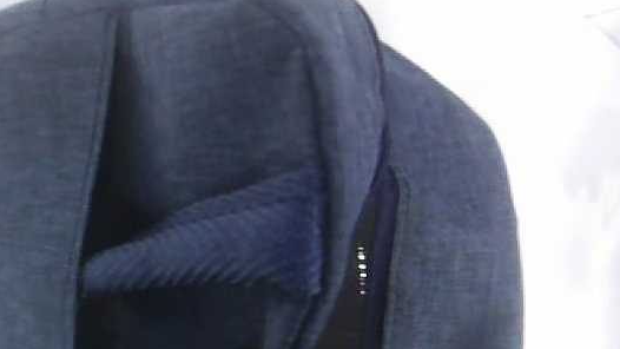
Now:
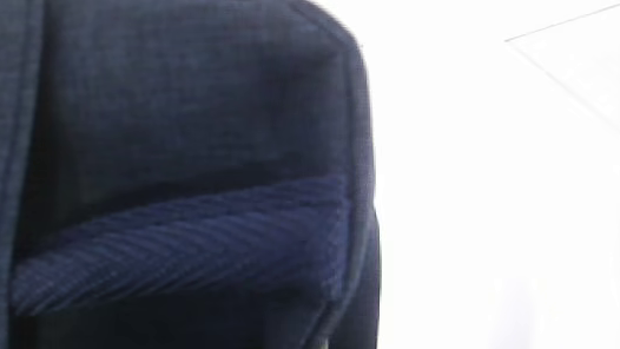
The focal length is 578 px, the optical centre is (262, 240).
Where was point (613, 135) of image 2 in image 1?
out of view
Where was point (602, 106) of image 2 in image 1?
out of view
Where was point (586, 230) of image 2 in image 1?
out of view
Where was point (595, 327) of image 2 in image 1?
out of view
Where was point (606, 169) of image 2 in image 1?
out of view
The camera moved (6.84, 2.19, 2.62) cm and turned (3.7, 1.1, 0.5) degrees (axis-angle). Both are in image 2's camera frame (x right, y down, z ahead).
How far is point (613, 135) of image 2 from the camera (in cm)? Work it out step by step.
In image 1: out of view, so can't triangulate
Estimated depth ≈ 63.7 cm
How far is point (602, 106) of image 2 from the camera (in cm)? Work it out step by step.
In image 1: out of view, so can't triangulate
Estimated depth ≈ 62.3 cm
